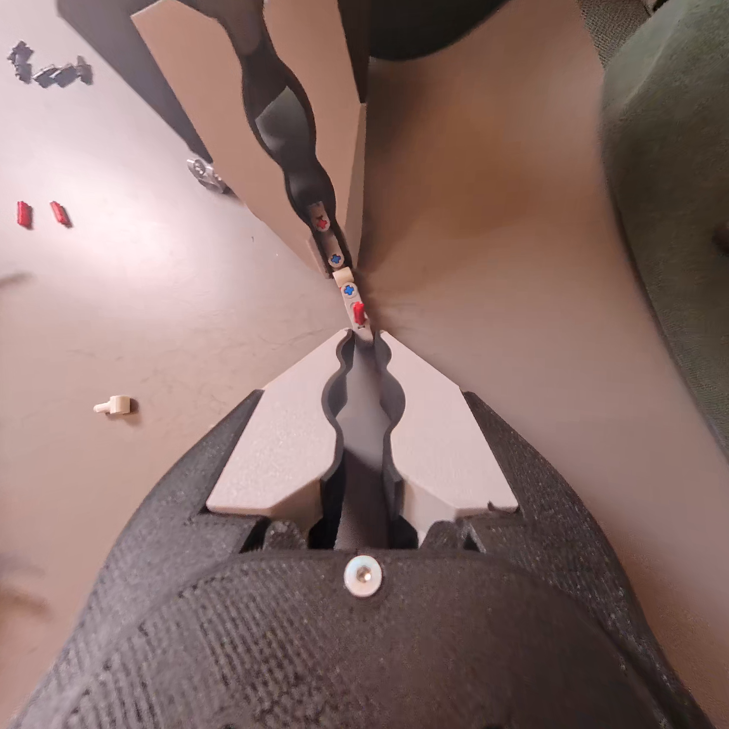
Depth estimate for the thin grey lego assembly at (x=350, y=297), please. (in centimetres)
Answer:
~14.9 cm
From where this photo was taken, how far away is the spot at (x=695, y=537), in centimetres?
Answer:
~13.0 cm
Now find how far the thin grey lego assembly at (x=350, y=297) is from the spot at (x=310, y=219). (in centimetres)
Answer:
~4.0 cm
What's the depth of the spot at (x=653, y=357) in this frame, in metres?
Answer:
~0.146 m
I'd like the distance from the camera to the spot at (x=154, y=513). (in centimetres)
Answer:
~6.3 cm
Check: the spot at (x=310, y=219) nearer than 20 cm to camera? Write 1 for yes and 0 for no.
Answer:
1
